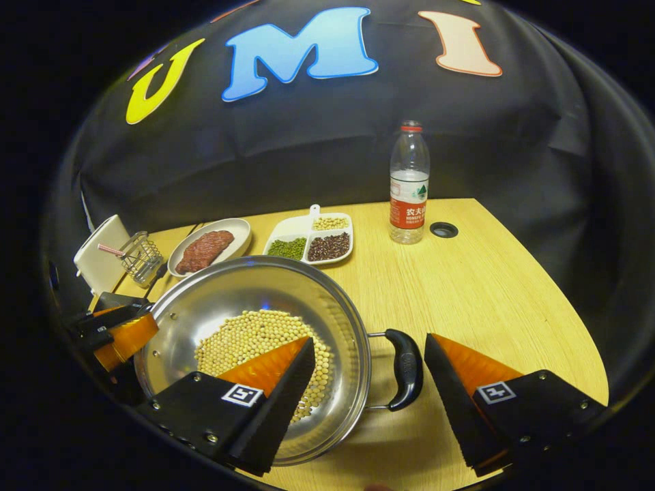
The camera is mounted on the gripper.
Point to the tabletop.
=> (x=475, y=286)
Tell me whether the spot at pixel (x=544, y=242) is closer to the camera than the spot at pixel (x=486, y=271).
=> no
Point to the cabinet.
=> This photo doesn't show any cabinet.
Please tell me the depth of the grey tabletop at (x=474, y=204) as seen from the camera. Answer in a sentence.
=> This image doesn't seem to have a grey tabletop in it.
